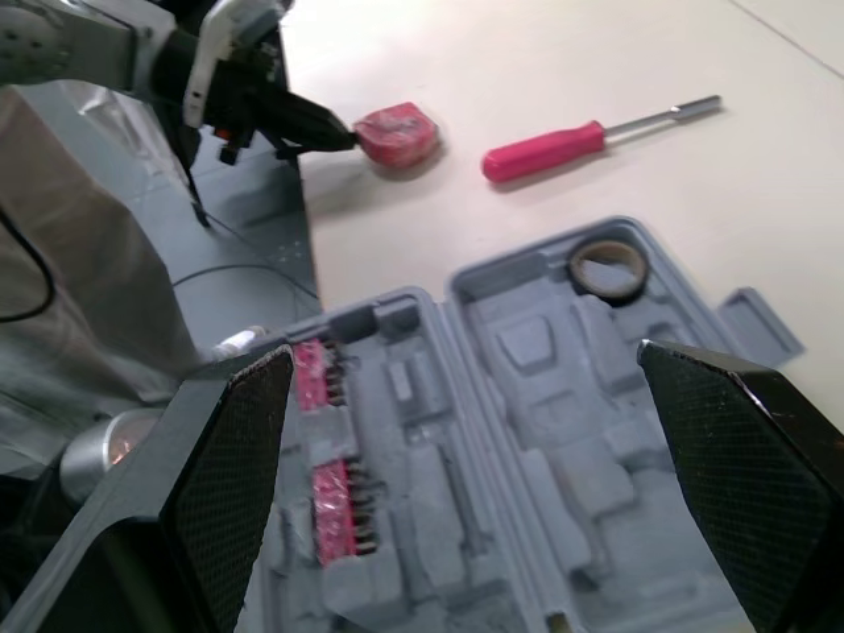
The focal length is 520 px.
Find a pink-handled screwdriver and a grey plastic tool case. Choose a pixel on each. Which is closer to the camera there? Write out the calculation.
Pink-handled screwdriver: at (534, 154), depth ≈ 35.6 cm
Grey plastic tool case: at (505, 434), depth ≈ 24.1 cm
Comparison: 24.1 < 35.6
Closer to the camera: grey plastic tool case
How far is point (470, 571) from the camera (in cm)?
21.5
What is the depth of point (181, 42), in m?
0.352
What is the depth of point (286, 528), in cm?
24.6
